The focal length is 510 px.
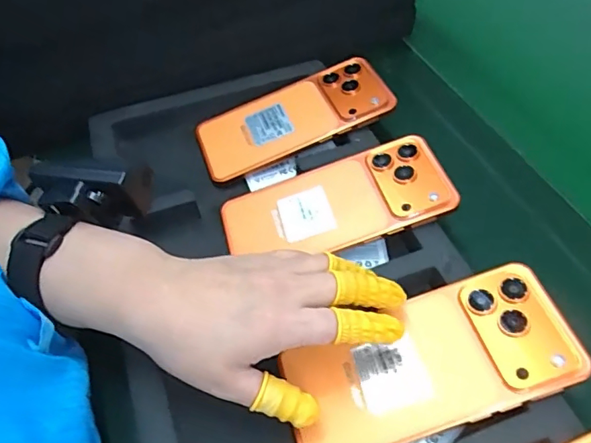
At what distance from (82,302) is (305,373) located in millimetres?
131

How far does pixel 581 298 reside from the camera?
14.17 inches

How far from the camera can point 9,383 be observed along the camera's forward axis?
225 millimetres

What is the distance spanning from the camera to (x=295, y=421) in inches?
10.38

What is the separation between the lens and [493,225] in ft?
1.310

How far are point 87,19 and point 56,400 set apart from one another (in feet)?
1.017

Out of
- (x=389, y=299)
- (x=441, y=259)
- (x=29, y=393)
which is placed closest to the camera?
(x=29, y=393)

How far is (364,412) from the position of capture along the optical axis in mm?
283

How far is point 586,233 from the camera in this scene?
0.375 metres

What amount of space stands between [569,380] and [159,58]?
1.283 ft

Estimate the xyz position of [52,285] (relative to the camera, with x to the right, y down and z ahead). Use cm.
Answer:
(-12.7, 3.3, 26.5)

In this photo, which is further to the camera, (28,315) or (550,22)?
(550,22)

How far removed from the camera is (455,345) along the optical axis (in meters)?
0.292

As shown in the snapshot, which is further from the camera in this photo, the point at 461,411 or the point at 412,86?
the point at 412,86

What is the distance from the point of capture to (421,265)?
1.109ft

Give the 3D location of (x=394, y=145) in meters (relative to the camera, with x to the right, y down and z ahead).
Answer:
(0.076, -0.058, 0.387)

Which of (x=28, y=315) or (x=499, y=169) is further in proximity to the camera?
(x=499, y=169)

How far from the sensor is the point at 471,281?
0.312 metres

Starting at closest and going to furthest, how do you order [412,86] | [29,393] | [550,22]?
[29,393]
[412,86]
[550,22]

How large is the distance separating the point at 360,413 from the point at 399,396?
0.93 inches

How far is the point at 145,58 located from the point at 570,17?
2.018ft

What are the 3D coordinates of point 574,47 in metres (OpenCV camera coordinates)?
(0.406, -0.253, 0.736)

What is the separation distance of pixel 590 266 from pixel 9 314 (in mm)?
369
